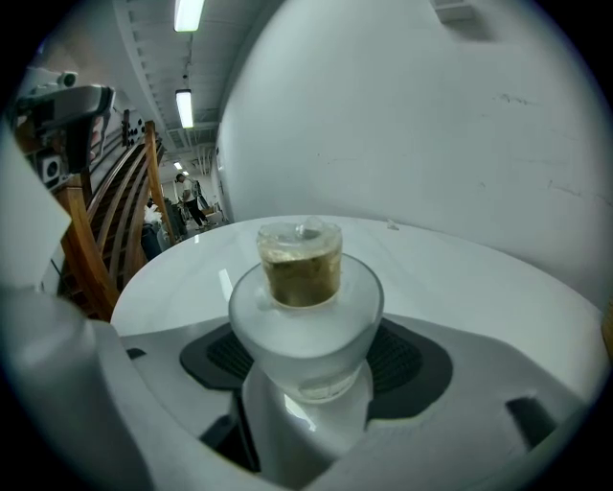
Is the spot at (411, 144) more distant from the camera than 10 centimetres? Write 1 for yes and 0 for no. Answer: 1
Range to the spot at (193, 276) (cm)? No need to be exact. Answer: about 22 centimetres
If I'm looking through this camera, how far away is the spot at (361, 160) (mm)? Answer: about 391 millimetres
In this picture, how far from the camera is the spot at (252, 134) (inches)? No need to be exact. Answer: about 40 inches
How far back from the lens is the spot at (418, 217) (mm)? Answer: about 312 millimetres
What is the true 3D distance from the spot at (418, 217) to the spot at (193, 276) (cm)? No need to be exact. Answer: about 51 centimetres
